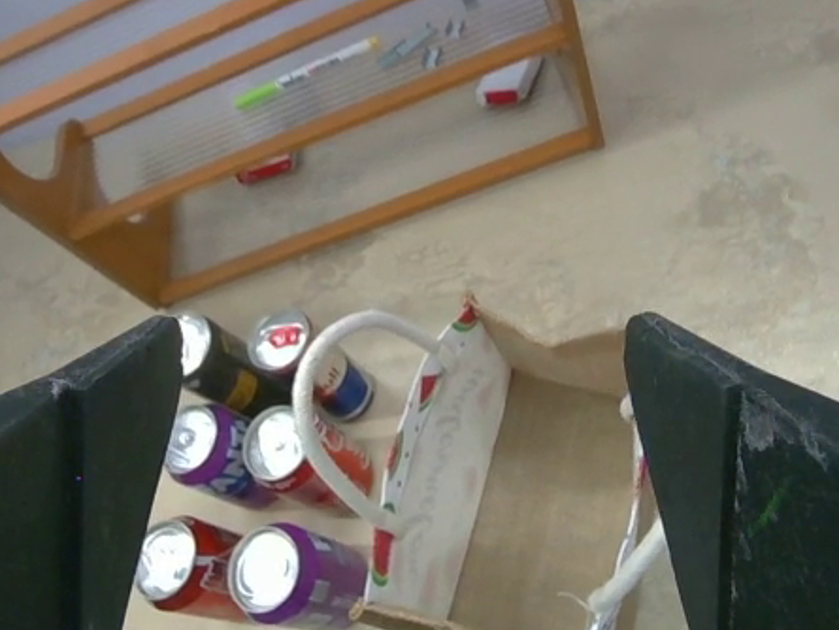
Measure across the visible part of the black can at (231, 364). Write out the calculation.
Actual size ≈ 5.0 cm
Opposite edges: (209, 399), (244, 345)
Size in the image = √((244 - 209)² + (399 - 345)²) = 64 px
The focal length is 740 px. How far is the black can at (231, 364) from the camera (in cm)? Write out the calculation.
Depth = focal length × actual size / size in the image = 740 × 5.0 / 64 = 57.8 cm
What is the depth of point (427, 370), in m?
0.493
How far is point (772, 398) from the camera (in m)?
0.097
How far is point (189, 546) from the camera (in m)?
0.523
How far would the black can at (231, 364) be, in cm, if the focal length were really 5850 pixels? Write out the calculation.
Depth = focal length × actual size / size in the image = 5850 × 5.0 / 64 = 457.0 cm
